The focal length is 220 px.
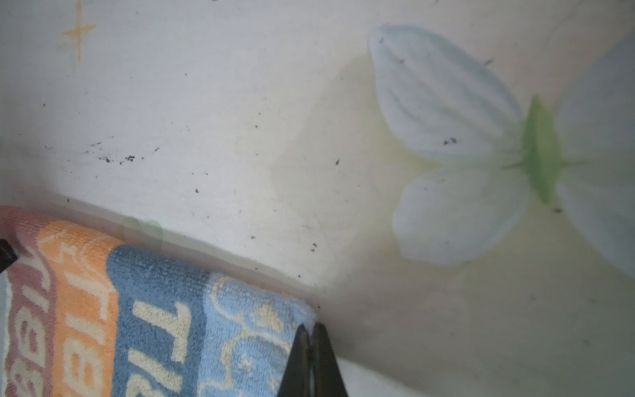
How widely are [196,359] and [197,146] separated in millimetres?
102

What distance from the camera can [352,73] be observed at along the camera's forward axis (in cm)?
8.9

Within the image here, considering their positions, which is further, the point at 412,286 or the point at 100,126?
the point at 100,126

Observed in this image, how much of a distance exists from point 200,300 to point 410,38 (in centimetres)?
13.6

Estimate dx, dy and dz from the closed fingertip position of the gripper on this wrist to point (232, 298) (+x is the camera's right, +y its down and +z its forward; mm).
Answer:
(-35, -12, 8)

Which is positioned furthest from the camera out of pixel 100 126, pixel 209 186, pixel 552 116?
pixel 100 126

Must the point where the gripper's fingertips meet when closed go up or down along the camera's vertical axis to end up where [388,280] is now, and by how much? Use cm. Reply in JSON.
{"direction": "up", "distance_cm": 2.5}

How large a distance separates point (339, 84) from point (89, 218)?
0.18 m

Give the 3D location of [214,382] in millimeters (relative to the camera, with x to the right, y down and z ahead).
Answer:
(-48, 80, 110)

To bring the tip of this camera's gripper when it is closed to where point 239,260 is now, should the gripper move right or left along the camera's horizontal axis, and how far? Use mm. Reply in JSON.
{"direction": "left", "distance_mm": 35}

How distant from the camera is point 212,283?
0.349ft

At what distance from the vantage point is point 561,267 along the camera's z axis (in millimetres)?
70

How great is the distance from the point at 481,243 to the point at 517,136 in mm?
35

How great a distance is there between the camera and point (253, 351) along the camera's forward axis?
0.10 metres

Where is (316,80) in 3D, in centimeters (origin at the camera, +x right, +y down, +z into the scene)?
(0.2, -5.1, 9.4)

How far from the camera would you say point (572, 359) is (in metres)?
0.07

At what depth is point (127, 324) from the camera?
12.9cm

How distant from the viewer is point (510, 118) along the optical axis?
73 mm

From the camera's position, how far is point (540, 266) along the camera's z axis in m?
0.07

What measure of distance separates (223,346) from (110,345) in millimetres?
86

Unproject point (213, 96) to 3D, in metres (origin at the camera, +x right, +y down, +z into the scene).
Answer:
(-0.049, -0.053, 0.111)

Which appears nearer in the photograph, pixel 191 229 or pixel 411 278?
pixel 411 278

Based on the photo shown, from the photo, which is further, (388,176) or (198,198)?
(198,198)

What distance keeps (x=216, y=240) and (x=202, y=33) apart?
98 millimetres

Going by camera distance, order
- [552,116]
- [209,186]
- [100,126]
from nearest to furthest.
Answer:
1. [552,116]
2. [209,186]
3. [100,126]

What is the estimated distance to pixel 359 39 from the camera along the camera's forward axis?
87 millimetres

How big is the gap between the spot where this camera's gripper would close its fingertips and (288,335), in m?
0.009
